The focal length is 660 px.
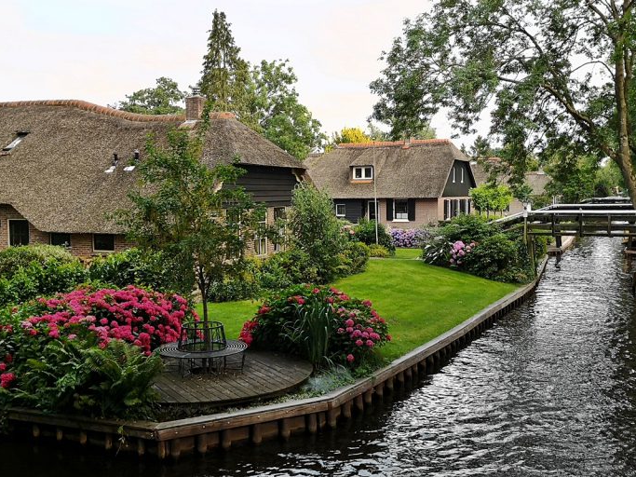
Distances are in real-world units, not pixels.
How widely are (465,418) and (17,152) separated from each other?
76.0 feet

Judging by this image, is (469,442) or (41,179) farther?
(41,179)

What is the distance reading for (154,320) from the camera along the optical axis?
13901mm

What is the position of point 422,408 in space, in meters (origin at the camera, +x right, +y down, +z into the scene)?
(2.13, 3.46, 13.30)

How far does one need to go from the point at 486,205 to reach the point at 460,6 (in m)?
20.0

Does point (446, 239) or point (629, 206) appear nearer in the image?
point (446, 239)

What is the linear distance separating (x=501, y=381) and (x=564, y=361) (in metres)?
2.51

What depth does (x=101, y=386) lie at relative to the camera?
10.8m

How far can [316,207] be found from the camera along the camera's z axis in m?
23.0

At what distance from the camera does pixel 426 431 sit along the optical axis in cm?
1201

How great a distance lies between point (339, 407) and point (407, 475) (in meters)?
2.48

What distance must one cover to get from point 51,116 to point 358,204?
21610 millimetres

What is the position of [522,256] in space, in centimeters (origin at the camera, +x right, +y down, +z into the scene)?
(902, 80, 2852)

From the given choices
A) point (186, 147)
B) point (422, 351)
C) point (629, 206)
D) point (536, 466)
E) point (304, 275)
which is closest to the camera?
point (536, 466)

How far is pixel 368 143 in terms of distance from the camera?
5014 cm

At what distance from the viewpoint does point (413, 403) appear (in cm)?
1361

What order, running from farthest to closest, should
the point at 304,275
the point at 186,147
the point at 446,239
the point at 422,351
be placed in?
1. the point at 446,239
2. the point at 304,275
3. the point at 422,351
4. the point at 186,147

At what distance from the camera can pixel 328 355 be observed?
544 inches

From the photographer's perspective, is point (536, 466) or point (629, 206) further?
point (629, 206)

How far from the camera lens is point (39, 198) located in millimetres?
25618

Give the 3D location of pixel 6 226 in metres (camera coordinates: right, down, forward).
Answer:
(-12.09, -0.45, 26.41)

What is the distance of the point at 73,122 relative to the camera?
29652mm

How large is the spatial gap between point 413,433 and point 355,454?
56.7 inches
